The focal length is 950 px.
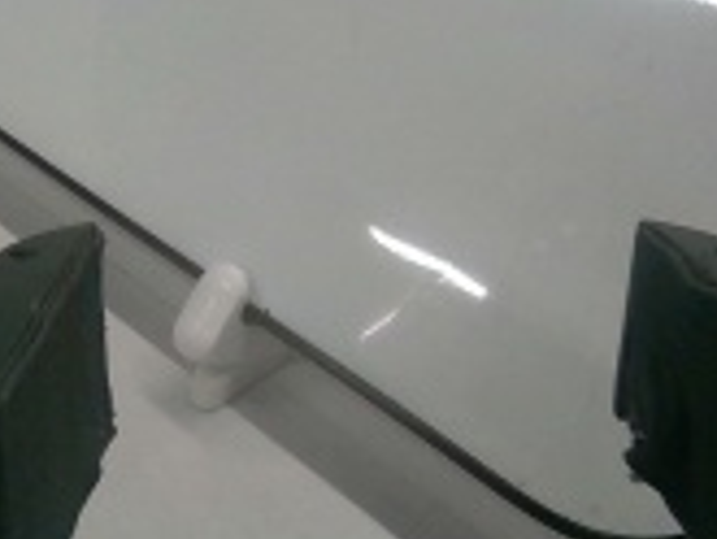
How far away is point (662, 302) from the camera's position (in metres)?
0.10

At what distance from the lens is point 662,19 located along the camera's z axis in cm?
17.5

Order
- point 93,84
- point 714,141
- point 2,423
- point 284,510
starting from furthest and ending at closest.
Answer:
point 93,84
point 284,510
point 714,141
point 2,423

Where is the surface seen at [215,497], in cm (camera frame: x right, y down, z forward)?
(-3.1, 5.0, 20.5)

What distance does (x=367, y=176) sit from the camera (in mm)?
199

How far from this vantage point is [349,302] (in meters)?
0.20

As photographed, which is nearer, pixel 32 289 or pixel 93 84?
pixel 32 289

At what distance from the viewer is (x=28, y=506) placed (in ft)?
0.24

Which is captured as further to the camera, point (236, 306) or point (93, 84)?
point (93, 84)

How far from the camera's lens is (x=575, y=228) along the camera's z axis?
178 mm

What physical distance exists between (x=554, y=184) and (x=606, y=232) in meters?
0.01

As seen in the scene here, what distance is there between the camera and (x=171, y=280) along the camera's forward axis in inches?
10.09

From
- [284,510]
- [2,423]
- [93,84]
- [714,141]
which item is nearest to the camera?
[2,423]

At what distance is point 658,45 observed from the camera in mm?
175

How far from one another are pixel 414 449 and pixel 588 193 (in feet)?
0.24

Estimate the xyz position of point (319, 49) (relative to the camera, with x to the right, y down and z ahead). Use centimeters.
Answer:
(-0.9, -4.9, 20.9)

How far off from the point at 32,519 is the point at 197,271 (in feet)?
0.48

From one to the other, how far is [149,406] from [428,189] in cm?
8.6

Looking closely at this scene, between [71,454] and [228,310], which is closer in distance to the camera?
[71,454]

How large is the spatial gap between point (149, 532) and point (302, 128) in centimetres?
9.3

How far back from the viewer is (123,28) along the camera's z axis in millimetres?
239

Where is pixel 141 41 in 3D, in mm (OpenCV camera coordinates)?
(-56, -58, 235)

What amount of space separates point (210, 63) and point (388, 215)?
0.206 ft
